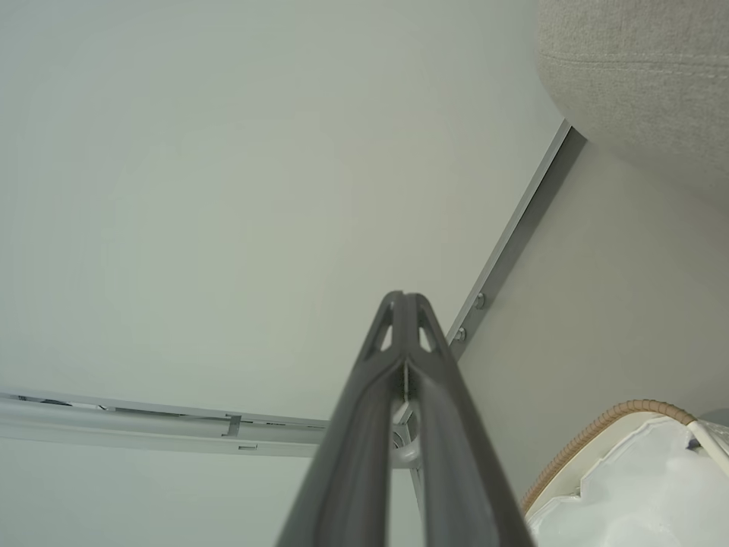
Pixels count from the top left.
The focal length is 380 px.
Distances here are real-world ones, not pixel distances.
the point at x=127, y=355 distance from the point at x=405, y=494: 62.4 centimeters
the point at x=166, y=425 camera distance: 77.4 centimeters
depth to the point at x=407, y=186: 63.2 centimeters
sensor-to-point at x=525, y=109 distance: 58.3 centimeters
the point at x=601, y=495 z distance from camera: 38.7 centimeters
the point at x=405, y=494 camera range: 78.0 centimeters
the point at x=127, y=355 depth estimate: 73.8 centimeters
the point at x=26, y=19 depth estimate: 45.3 centimeters
